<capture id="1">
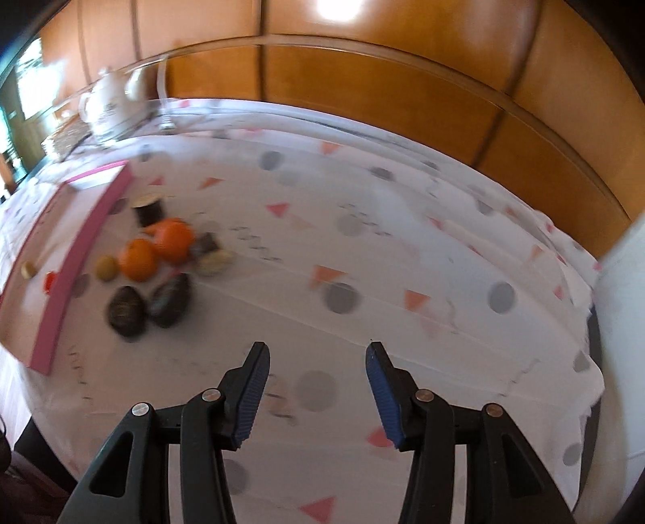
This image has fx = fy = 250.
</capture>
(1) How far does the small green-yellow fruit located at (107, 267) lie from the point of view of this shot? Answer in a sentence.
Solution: The camera is separated from the small green-yellow fruit located at (107, 267) by 0.180 m.
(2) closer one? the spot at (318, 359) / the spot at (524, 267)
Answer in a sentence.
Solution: Of the spot at (524, 267) and the spot at (318, 359), the one nearer the lens is the spot at (318, 359).
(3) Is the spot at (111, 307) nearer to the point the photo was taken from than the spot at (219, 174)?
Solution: Yes
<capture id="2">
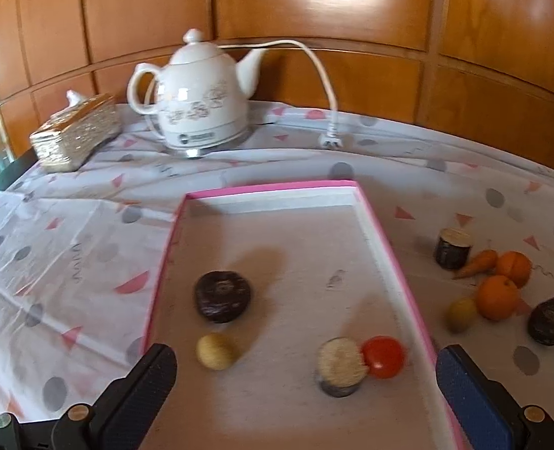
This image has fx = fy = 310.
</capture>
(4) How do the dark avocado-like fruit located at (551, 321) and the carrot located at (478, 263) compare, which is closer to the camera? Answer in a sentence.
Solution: Of the dark avocado-like fruit located at (551, 321) and the carrot located at (478, 263), nearest the camera position is the dark avocado-like fruit.
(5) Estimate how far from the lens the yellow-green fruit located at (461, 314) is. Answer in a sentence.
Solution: From the viewpoint of this photo, the yellow-green fruit located at (461, 314) is 0.208 m away.
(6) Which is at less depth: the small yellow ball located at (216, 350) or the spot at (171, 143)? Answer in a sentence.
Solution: Looking at the small yellow ball located at (216, 350) and the spot at (171, 143), what sits nearer the lens is the small yellow ball located at (216, 350).
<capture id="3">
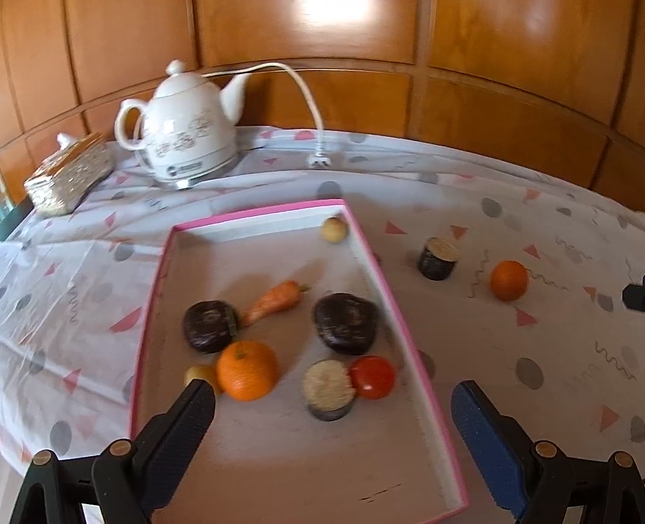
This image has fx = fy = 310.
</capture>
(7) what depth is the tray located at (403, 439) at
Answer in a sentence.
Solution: The distance from the camera to the tray located at (403, 439) comes out to 0.171 m.
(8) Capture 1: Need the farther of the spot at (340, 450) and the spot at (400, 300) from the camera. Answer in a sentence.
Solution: Of the spot at (340, 450) and the spot at (400, 300), the one with the larger depth is the spot at (400, 300).
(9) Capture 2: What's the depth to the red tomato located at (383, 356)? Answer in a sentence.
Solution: The camera is separated from the red tomato located at (383, 356) by 0.178 m.
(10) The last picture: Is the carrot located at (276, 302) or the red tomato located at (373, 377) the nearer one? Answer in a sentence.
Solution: Between the red tomato located at (373, 377) and the carrot located at (276, 302), the nearer to the camera turns out to be the red tomato.
